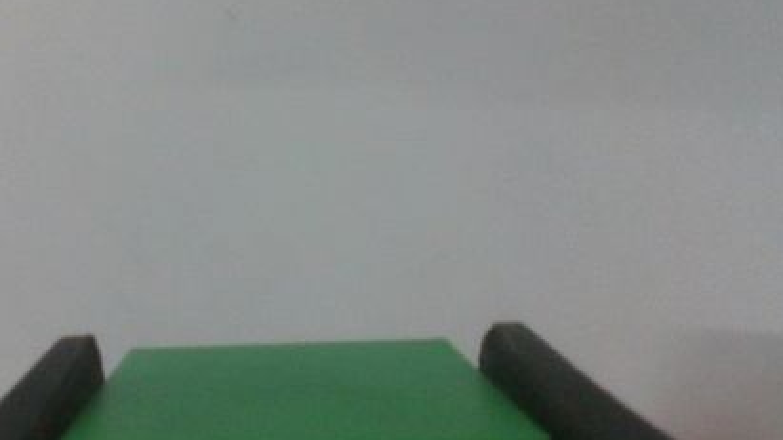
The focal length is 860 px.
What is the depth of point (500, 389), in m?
0.108
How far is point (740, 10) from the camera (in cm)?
28.3
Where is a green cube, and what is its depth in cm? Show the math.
Position in the image: (301, 433)
Edges: (69, 430), (542, 430)
Size in pixels = 542 - 69 = 473 px
Real size ≈ 5.4 cm
Depth = focal length · real size / size in pixels = 860 · 5.4 / 473 = 9.8 cm
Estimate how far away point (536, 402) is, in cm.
9.4
